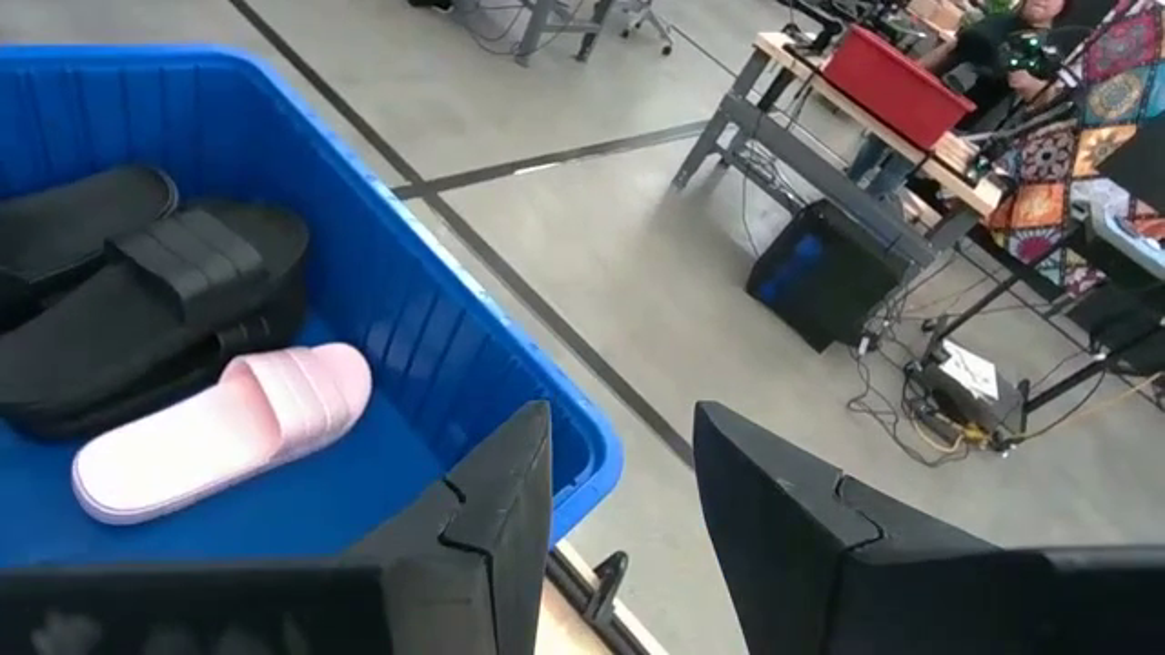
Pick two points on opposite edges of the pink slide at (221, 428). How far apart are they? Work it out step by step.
Actual span ~ 8.1 cm
Edge pixels: (204, 389), (243, 479)
Span in the image = sqrt((243 - 204)**2 + (479 - 389)**2) = 98 px
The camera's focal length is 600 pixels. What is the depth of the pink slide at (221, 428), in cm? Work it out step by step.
Depth = focal length * actual span / span in the image = 600 * 8.1 / 98 = 49.6 cm
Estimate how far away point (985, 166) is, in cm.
261.0
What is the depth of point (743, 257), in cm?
301.3
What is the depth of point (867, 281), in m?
2.497
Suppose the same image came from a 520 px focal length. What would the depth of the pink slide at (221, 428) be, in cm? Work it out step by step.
Depth = focal length * actual span / span in the image = 520 * 8.1 / 98 = 43.0 cm
